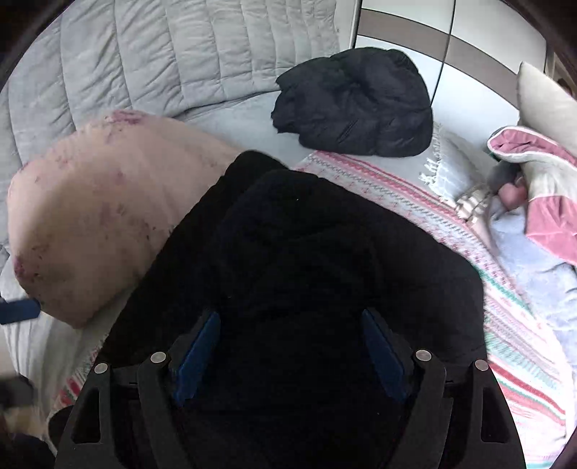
the spot at pixel (x=152, y=322) further from lens than the spot at pixel (x=232, y=116)
Yes or no?
No

the spot at pixel (x=223, y=104) further from lens than the spot at pixel (x=370, y=191)
Yes or no?
Yes

the spot at pixel (x=423, y=193) further from lens than the spot at pixel (x=264, y=272)
Yes or no?
Yes

What is the true 3D distance from the spot at pixel (x=264, y=272) to the spot at pixel (x=223, y=104) in cm?
Around 59.5 centimetres

How far from the camera would you say the spot at pixel (x=422, y=174) is in cm?
Around 42.3 centimetres

In the actual world, the spot at pixel (x=423, y=193) is how far from the spot at pixel (x=152, y=322) in cm?
Around 45.1 centimetres

Work out how far the spot at pixel (x=422, y=174) is from the spot at pixel (x=370, y=191). I need it in cm.
Around 21.0 centimetres

